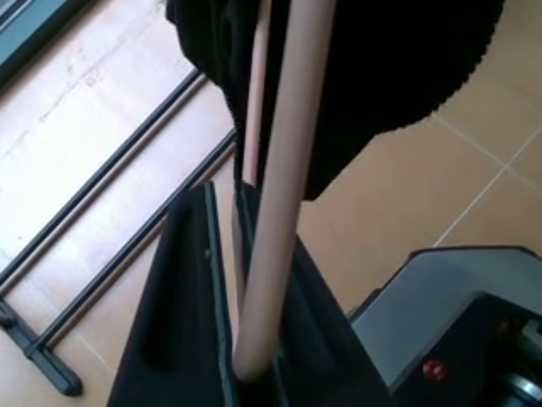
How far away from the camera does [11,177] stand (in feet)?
3.740

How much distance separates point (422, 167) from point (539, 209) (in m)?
0.236

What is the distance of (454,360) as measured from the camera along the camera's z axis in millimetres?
911

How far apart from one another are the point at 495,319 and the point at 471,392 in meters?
0.122

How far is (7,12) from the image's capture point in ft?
4.015

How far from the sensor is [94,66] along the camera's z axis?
48.32 inches

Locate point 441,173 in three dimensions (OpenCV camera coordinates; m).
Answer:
(0.337, -0.057, 1.179)

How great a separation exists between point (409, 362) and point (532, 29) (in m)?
0.791

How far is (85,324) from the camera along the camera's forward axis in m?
1.053

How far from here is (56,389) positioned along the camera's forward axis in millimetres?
1002

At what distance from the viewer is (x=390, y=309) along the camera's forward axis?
0.941m

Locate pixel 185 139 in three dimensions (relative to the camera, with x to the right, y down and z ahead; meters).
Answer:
(-0.182, -0.134, 1.170)

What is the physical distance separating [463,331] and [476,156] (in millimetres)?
415

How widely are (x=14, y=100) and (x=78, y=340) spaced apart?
568 millimetres

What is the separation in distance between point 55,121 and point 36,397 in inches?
23.26

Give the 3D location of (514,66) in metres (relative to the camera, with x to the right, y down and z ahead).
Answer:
(0.500, -0.282, 1.251)

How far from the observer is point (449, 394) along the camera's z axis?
89.3cm

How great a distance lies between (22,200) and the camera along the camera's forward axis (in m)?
1.123
